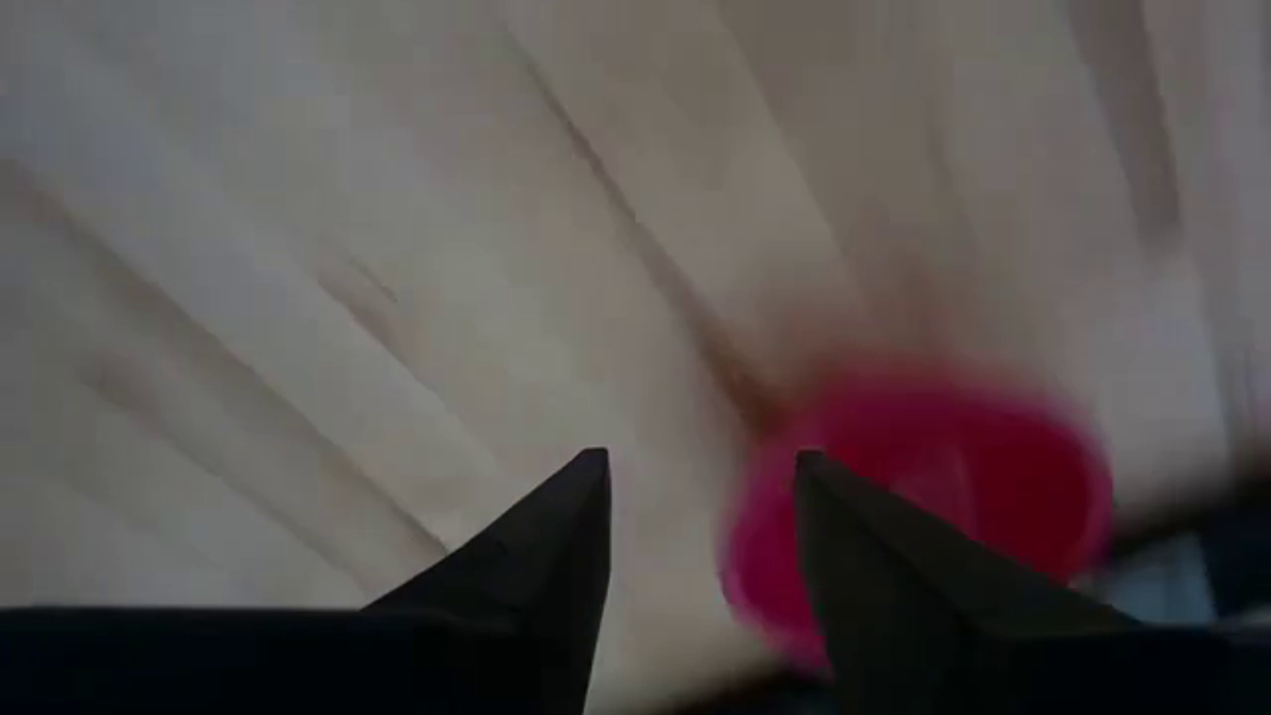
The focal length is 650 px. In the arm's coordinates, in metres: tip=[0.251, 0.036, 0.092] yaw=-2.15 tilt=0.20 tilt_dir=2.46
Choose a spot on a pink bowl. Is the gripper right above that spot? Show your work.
Pink bowl: at (954, 487)
Spot straight below the gripper: (679, 248)
Error right in the picture ≈ 0.090 m
Error up in the picture ≈ -0.069 m
Picture right, in the arm's axes = (cos(yaw), sin(yaw)) = (cos(-2.15), sin(-2.15)) = (-0.547, -0.837)
Picture up, in the arm's axes = (-sin(yaw), cos(yaw)) = (0.837, -0.547)
Move = error right · picture right + error up · picture up = 0.090 · (-0.547, -0.837) + (-0.069) · (0.837, -0.547) = (-0.107, -0.038) m
Target = tip + move = (0.251, 0.036) + (-0.107, -0.038) = (0.144, -0.002) m
Length of the move = √((-0.107)² + (-0.038)²) = 0.114 m
Lined up (within 0.02 m)? 0.114 ≥ 0.02, so no
